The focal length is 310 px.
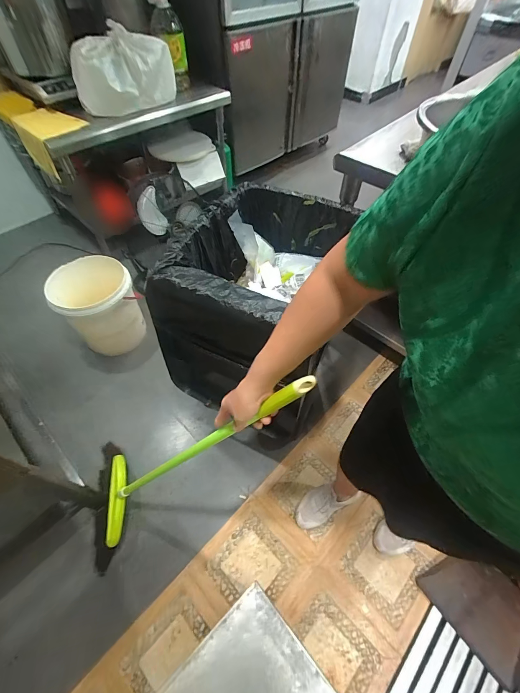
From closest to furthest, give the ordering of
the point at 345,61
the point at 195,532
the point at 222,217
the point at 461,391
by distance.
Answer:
1. the point at 461,391
2. the point at 222,217
3. the point at 195,532
4. the point at 345,61

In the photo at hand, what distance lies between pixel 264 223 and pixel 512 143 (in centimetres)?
83.6

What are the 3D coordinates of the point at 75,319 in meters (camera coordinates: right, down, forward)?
(-0.700, -0.104, 1.165)

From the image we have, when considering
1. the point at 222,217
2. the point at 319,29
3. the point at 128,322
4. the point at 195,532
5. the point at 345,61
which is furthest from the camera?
the point at 345,61

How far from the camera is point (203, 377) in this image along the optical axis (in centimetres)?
97.3

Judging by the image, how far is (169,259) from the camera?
67.3cm

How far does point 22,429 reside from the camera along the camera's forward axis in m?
1.151

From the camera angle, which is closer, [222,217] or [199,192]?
[222,217]

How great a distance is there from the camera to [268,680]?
42.9 centimetres

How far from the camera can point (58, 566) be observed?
0.954 metres

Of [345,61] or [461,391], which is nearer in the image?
[461,391]

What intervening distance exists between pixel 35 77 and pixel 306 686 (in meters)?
2.283

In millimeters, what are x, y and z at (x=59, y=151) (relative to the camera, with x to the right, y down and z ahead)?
(-842, -817, 1284)

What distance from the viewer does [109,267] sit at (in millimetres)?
1240

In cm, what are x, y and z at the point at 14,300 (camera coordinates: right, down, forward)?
(-132.9, -24.7, 165.5)

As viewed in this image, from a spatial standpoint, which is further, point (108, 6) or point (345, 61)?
point (345, 61)

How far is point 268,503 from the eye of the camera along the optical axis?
1.052 m

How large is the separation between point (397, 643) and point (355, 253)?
112.2cm

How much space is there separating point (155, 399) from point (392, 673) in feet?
3.734

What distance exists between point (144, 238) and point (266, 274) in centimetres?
102.5

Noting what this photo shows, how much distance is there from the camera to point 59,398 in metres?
1.239

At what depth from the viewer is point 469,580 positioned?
95.1 cm

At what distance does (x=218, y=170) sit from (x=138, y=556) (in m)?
1.880
